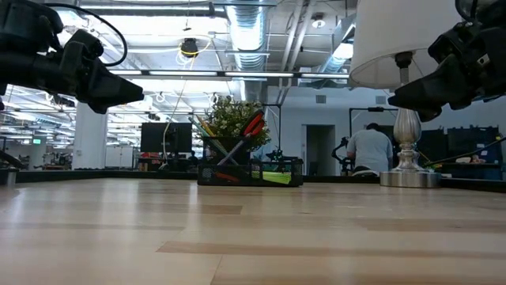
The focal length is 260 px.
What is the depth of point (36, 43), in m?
0.42
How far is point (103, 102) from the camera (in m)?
0.46
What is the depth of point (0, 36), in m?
0.40
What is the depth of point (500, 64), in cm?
28.2
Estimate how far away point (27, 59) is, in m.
0.39
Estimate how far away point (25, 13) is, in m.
0.40
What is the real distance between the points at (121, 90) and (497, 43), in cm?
51.2
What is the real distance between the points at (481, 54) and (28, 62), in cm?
63.0
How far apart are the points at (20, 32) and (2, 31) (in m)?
0.02
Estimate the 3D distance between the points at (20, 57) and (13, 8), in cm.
8.6
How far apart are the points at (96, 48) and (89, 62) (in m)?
0.07
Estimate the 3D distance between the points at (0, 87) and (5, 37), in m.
0.08
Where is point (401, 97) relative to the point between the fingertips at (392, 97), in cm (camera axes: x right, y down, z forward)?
0.3, 0.3, -1.8
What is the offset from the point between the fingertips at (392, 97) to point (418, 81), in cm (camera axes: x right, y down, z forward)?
2.3, -1.8, -2.5
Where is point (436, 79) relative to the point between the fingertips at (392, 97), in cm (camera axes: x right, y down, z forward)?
4.5, -2.0, -2.9
